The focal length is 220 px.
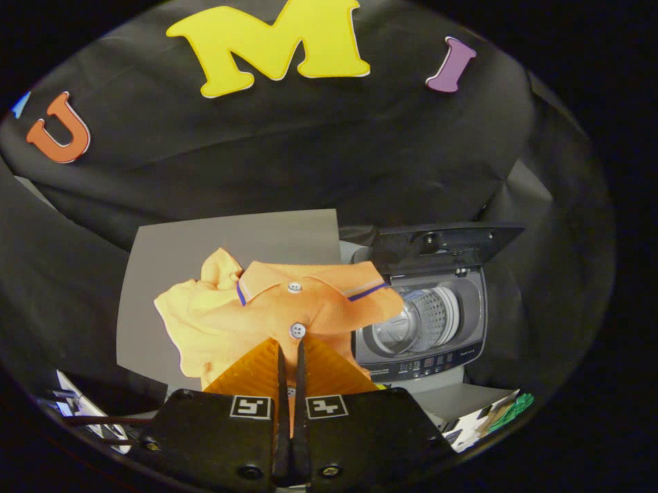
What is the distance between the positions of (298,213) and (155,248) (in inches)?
9.29

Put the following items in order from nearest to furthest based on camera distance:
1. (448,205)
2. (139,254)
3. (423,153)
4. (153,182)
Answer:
(139,254) → (153,182) → (423,153) → (448,205)

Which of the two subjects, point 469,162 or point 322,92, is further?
point 469,162

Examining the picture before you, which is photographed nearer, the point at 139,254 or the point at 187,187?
the point at 139,254

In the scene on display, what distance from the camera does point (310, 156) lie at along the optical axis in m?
0.594

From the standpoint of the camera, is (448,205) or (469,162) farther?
(448,205)

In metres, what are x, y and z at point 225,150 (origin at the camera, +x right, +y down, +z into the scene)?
(-0.264, -0.296, 0.487)

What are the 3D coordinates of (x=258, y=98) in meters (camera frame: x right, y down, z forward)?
(-0.132, -0.366, 0.350)

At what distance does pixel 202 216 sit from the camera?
80.1cm

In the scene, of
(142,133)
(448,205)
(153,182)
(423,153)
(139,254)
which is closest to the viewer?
(139,254)

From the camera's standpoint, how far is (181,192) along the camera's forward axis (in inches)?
23.92

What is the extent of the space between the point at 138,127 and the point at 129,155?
129 millimetres

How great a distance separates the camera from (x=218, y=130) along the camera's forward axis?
409 mm

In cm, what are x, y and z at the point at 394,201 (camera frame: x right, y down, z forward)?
(28.9, -22.1, 91.5)

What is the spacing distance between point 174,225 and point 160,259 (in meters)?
0.070

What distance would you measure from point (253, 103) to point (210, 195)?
1.432 feet

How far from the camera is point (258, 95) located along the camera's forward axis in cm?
34.0

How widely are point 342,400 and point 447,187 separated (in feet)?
3.063

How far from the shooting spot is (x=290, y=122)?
0.445m

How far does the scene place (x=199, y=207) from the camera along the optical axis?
2.393 ft

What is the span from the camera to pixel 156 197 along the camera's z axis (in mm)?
585

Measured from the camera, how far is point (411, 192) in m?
0.863

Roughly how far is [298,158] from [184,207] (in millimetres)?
496
